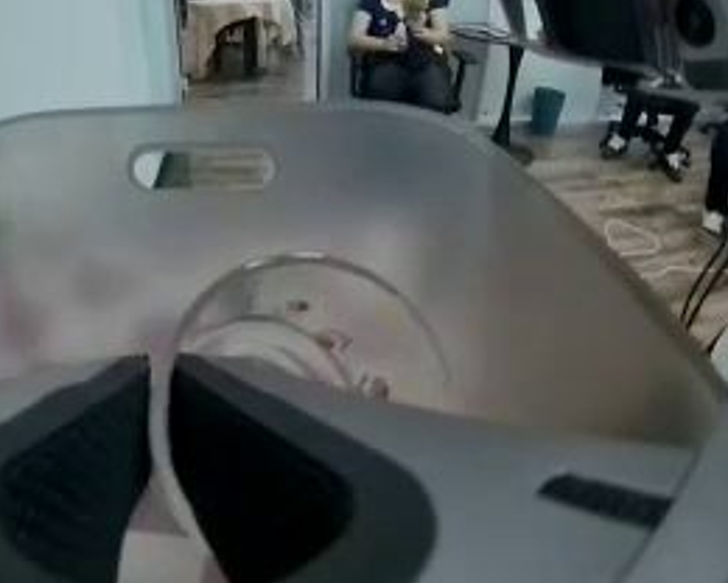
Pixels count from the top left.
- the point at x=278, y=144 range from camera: 212 mm.
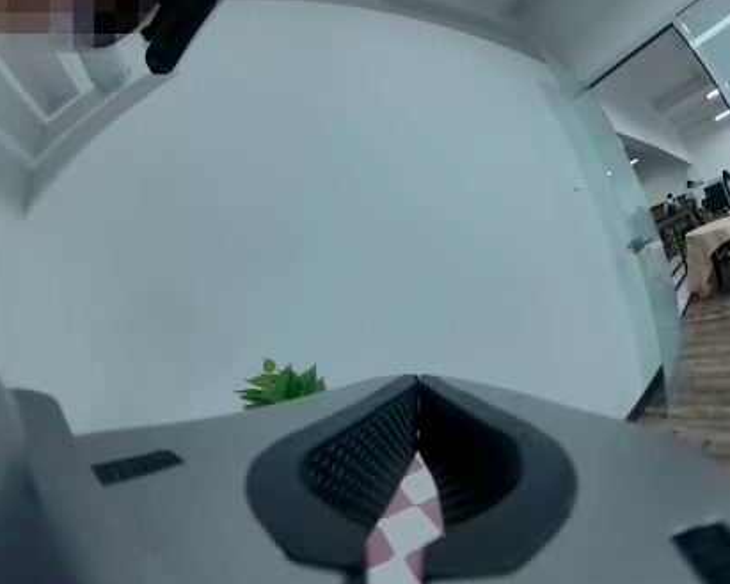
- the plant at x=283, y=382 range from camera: 597 mm.
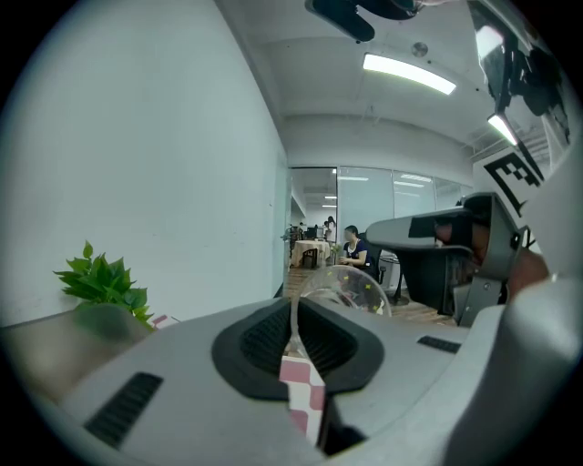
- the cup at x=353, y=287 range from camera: 129 mm.
